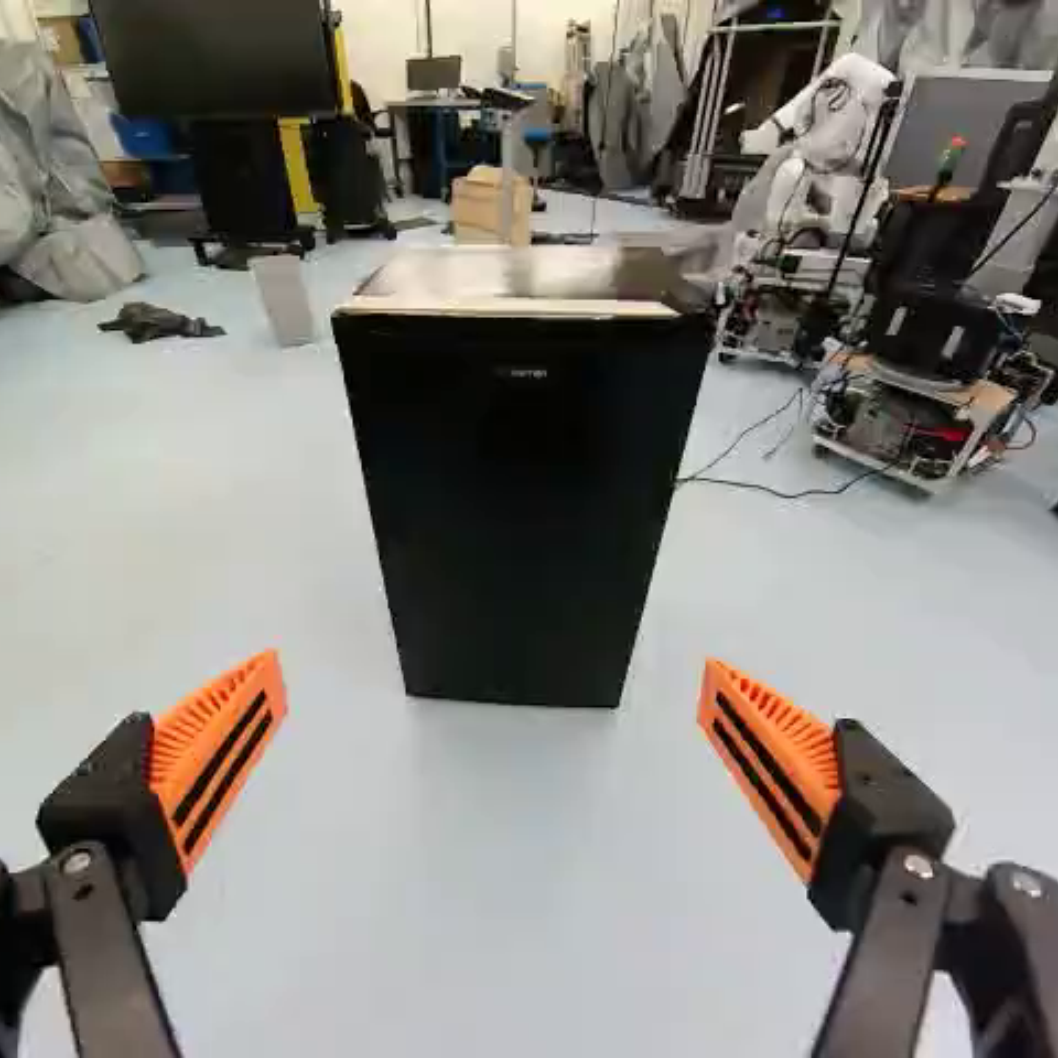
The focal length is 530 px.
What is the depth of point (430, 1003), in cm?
73.8
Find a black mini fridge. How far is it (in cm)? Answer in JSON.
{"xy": [523, 384], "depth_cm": 66.7}
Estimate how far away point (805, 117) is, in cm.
208.8
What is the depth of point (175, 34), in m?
3.126
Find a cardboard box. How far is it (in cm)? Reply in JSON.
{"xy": [479, 188], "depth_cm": 332.9}
